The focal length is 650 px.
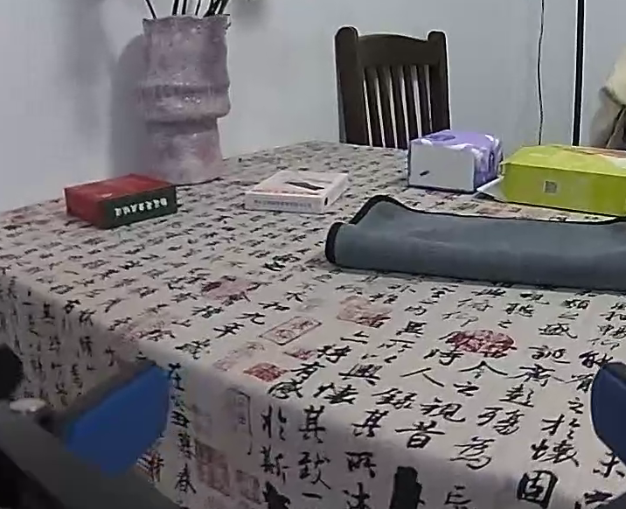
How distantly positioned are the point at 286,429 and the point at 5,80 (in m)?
0.672

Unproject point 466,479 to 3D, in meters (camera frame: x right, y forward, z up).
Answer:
(0.074, 0.304, -0.113)

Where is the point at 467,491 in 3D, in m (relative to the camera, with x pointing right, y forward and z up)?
(0.075, 0.304, -0.120)

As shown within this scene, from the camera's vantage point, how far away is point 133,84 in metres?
0.964

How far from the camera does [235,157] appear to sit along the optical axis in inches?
45.86

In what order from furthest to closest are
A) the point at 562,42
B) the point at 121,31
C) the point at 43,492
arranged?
1. the point at 562,42
2. the point at 121,31
3. the point at 43,492

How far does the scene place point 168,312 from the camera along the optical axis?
19.76 inches

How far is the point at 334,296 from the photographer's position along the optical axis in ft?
1.721

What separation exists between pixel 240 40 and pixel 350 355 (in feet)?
2.789

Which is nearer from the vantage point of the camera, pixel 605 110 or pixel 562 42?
pixel 605 110

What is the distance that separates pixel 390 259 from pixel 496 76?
1.563 metres

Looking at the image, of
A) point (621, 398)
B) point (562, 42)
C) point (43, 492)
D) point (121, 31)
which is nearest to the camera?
point (43, 492)

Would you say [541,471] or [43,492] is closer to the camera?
[43,492]

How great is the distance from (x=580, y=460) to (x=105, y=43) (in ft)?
2.829

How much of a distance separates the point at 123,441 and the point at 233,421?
30.1 centimetres

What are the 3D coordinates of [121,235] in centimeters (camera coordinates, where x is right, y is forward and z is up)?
(-21.4, 70.4, 1.9)

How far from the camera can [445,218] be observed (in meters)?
0.689

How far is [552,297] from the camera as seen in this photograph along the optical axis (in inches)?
19.78

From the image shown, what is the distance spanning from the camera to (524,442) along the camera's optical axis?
32.0 centimetres

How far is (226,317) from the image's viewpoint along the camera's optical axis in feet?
1.615

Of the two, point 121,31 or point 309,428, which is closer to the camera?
point 309,428

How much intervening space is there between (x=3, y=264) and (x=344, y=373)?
40.1 centimetres

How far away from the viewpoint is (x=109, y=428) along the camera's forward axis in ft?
0.354
